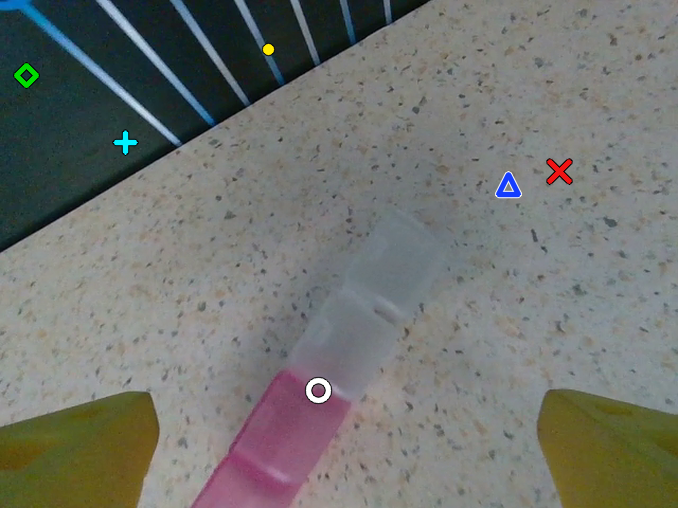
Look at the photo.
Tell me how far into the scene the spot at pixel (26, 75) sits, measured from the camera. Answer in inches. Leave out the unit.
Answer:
5.2
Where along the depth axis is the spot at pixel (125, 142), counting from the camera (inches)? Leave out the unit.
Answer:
6.9
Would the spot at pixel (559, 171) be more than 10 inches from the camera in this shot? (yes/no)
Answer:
no
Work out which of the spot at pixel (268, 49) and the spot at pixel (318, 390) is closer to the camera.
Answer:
spot at pixel (318, 390)
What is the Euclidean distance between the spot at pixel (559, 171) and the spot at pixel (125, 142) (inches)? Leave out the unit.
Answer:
6.9
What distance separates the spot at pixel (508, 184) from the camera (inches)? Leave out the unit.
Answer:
6.2
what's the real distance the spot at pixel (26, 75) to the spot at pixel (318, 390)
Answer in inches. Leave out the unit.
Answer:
5.4
